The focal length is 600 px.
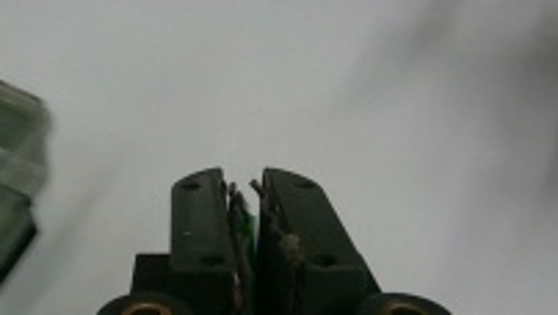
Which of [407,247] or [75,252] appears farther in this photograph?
[407,247]

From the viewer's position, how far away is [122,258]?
20.3 centimetres

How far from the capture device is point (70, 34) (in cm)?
25.5

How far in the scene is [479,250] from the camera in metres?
0.243

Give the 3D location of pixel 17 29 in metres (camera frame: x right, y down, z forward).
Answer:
(-0.113, -0.056, 0.250)

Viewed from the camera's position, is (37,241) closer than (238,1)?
Yes

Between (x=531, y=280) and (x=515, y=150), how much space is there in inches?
2.43

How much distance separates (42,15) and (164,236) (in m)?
0.121

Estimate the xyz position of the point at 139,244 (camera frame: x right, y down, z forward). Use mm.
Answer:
(-50, 31, 207)

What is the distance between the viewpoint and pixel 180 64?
0.260m

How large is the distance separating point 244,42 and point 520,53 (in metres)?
0.137

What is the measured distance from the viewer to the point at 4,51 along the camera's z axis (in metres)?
0.242

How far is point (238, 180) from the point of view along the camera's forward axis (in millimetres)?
234

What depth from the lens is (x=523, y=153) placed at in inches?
10.96

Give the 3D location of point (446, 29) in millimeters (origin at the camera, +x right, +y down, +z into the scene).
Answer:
(79, -62, 313)

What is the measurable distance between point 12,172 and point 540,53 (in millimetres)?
258

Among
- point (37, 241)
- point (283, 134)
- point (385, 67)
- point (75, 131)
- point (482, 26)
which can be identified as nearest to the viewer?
point (37, 241)

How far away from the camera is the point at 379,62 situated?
0.949 feet

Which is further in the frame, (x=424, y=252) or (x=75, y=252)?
(x=424, y=252)

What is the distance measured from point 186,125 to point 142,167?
2.8cm

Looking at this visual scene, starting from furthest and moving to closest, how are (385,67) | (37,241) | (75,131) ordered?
(385,67) → (75,131) → (37,241)

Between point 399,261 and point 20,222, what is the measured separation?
0.450 ft

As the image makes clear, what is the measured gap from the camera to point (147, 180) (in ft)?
0.733
